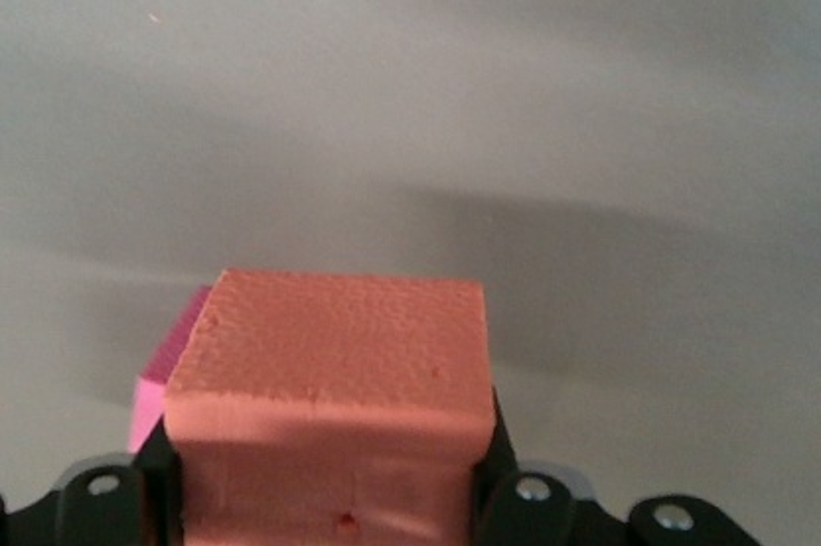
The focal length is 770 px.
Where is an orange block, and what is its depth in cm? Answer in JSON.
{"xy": [328, 399], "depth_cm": 12.9}
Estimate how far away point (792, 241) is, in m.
0.265
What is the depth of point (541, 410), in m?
0.303
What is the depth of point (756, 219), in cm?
26.4
